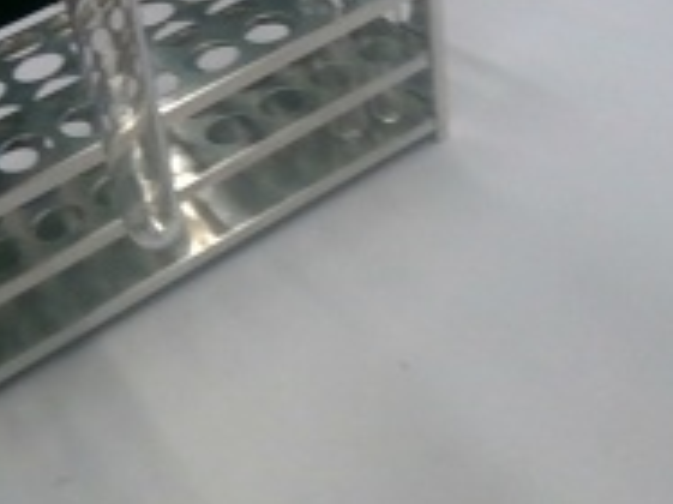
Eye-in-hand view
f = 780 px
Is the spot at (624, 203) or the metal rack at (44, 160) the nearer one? The closer one is the metal rack at (44, 160).
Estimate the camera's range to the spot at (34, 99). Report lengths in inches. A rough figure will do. Maybe 10 inches.
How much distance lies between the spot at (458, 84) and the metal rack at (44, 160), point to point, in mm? I'd say 195 millimeters.
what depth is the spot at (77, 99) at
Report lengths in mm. Roughly 255 millimeters from the viewpoint.
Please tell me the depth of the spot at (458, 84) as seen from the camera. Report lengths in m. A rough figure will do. The spot at (458, 84) sits about 0.36 meters away.
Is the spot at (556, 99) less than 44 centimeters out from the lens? Yes.
